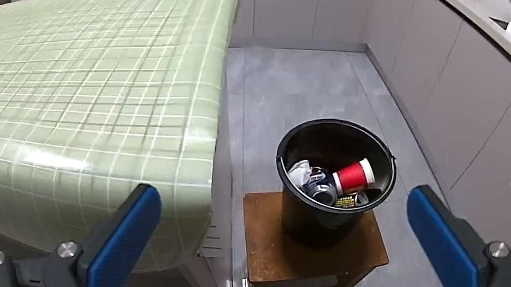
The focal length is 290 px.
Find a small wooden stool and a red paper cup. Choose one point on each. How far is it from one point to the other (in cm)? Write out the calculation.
Small wooden stool: pixel (277, 257), depth ≈ 60.7 cm
Red paper cup: pixel (357, 177), depth ≈ 57.8 cm
Offset in the image plane ≈ 26.2 cm
Depth offset = 60.7 - 57.8 = 2.9 cm
Distance = √(offset in the image plane² + depth offset²) = √(26.2² + 2.9²) = 26.4 cm
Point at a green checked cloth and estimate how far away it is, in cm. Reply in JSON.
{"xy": [55, 103], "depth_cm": 32.1}
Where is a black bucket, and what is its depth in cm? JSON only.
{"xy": [333, 144], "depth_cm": 66.7}
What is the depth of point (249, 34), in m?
2.065
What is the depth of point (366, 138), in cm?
61.5
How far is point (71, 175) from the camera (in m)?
0.239
